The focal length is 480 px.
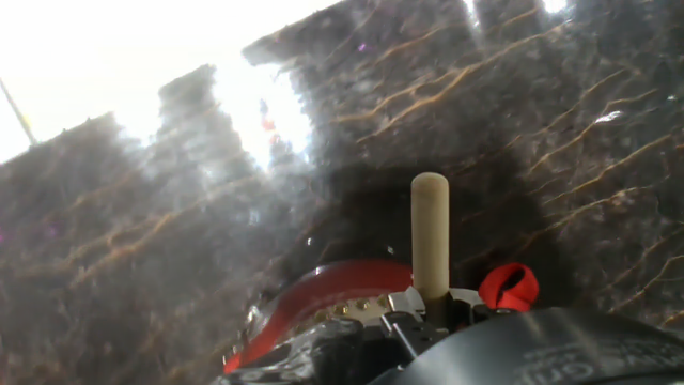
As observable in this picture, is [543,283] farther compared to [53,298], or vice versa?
[543,283]

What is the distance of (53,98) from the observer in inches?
14.08

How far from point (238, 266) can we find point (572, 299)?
11.12 inches

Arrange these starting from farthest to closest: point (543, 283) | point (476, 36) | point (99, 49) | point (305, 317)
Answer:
1. point (543, 283)
2. point (476, 36)
3. point (99, 49)
4. point (305, 317)

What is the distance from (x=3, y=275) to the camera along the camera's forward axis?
0.36 m

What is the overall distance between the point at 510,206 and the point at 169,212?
27.4cm

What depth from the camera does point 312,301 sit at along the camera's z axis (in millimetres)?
301

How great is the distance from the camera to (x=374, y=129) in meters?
0.39

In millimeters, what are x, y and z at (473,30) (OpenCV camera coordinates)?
(100, -132, 387)

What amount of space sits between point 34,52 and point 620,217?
1.581ft

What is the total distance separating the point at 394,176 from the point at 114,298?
0.24m

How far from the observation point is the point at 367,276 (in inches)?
12.45

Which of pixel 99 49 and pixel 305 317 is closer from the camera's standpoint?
pixel 305 317

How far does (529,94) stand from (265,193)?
0.750 ft

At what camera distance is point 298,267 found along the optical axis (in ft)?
1.27

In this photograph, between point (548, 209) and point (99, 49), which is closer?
point (99, 49)

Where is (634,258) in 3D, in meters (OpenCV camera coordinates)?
(0.247, 0.054, 0.421)

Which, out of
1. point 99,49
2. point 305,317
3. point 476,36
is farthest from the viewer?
point 476,36

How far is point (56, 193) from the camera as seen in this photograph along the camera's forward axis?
14.25 inches

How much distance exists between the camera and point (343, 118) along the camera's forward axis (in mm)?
382

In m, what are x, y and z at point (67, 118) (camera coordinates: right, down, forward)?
(-0.208, -0.057, 0.360)

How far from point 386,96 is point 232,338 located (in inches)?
8.96

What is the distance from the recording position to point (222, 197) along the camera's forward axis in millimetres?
376
